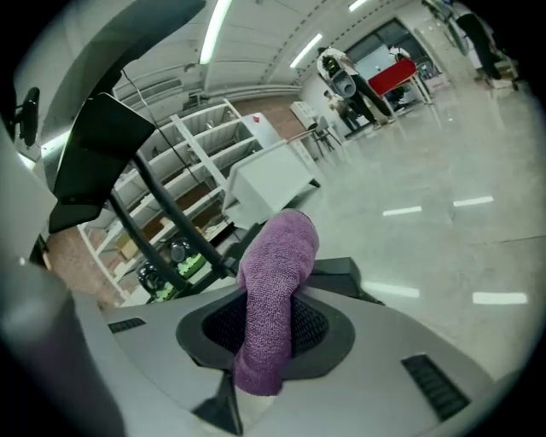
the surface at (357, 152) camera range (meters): 1.04
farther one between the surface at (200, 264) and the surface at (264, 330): surface at (200, 264)
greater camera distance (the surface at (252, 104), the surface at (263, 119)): surface at (252, 104)
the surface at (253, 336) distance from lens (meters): 0.07
